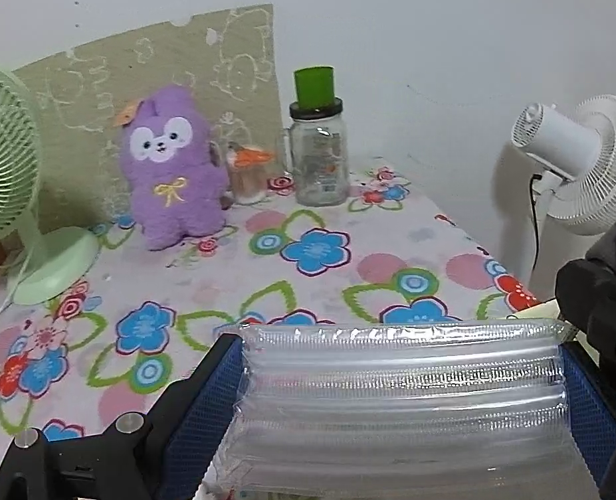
At what distance from the camera does the spot at x=187, y=279 appear? A rough figure will do. Use a full sentence. -> Measured from the camera, the spot at x=187, y=279 is 47 cm away.
Kindly provide the distance between the spot at x=187, y=279 and the spot at x=201, y=257. A rough figure will do. Use a full sentence. -> A string stretched from the spot at x=187, y=279 to the spot at x=201, y=257 would measure 4 cm.
Which is farther from the spot the photo was taken from, the spot at x=169, y=60 or the spot at x=421, y=487? Use a full sentence. -> Comparing the spot at x=169, y=60 with the spot at x=421, y=487, the object at greater depth is the spot at x=169, y=60.
